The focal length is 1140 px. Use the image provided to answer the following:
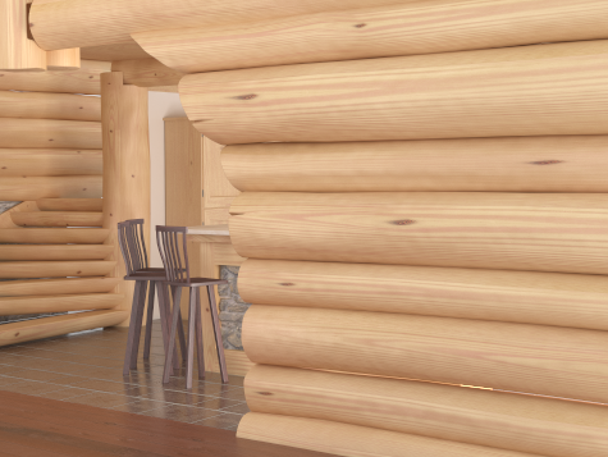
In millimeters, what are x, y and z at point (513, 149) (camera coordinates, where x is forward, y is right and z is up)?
(6591, 1198, 457)

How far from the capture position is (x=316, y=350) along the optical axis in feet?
23.9

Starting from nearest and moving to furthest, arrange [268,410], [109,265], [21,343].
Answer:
[268,410], [21,343], [109,265]

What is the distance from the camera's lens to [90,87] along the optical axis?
1411cm

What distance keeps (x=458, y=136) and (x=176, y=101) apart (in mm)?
7401

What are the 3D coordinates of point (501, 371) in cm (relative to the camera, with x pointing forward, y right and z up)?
(656, 111, -81)

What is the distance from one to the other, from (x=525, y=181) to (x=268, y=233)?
5.77 ft

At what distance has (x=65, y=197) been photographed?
548 inches

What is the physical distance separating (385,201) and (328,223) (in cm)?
41

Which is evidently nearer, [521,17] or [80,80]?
[521,17]

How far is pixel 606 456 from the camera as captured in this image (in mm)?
6269

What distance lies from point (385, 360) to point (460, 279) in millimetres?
696

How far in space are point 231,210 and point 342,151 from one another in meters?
0.90

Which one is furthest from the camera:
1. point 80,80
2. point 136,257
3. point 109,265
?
point 80,80

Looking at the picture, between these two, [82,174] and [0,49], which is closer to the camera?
[0,49]

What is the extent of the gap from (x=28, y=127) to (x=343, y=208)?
7.21 meters

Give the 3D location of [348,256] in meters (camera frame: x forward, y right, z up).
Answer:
(7.21, 0.28, -0.18)

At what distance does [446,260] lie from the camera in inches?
268

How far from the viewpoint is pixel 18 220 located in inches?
522

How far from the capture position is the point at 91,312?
12550 millimetres

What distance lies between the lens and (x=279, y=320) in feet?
24.5

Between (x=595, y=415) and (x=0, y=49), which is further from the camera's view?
(x=0, y=49)

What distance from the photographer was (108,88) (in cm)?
1279
